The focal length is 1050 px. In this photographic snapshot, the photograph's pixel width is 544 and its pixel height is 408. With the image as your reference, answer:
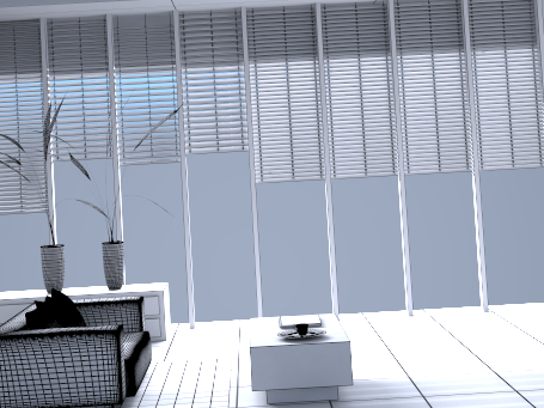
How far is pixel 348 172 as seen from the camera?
1028cm

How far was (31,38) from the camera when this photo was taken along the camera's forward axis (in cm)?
1018

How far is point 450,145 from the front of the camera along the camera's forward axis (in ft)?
33.8

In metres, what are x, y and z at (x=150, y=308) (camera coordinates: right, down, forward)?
(-1.10, 0.92, 9.57)

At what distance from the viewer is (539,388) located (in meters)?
7.04

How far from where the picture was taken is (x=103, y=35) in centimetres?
1015

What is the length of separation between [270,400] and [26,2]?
3.86 metres

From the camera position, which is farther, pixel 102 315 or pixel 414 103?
pixel 414 103

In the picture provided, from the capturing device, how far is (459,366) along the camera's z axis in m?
7.84

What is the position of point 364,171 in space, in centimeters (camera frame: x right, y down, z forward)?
(89, -32, 1028)

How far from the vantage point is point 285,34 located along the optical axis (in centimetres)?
1022

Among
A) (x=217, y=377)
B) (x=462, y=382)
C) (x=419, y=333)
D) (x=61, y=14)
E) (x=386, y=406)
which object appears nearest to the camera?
(x=386, y=406)

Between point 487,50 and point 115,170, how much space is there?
3800mm

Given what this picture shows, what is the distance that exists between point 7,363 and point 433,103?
5124mm

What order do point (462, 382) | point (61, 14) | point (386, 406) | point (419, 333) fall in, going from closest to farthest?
point (386, 406), point (462, 382), point (419, 333), point (61, 14)

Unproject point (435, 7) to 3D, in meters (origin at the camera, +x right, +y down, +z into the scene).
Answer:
(1.61, -1.92, 10.23)

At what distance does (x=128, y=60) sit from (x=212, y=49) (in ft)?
2.83

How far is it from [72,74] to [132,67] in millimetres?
815

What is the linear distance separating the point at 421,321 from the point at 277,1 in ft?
10.7

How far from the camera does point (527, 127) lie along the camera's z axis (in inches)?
407

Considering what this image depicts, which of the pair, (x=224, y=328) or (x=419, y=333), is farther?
(x=224, y=328)

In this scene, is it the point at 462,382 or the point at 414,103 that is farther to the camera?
the point at 414,103

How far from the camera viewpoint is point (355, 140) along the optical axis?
10.3 metres
